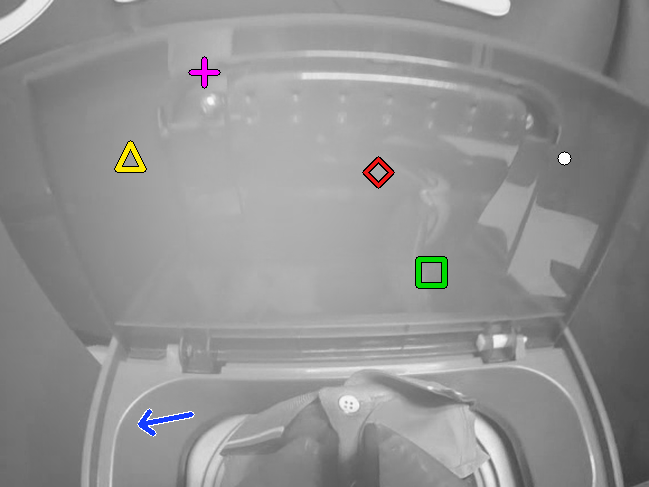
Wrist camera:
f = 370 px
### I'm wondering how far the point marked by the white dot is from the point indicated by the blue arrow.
342 mm

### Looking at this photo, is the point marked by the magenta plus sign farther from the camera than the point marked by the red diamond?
No

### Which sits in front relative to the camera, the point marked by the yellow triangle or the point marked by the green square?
The point marked by the yellow triangle

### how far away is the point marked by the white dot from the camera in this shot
184 mm

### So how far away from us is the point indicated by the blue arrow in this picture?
201 mm

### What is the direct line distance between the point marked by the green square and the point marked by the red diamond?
91 mm

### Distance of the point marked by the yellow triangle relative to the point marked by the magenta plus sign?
66 mm

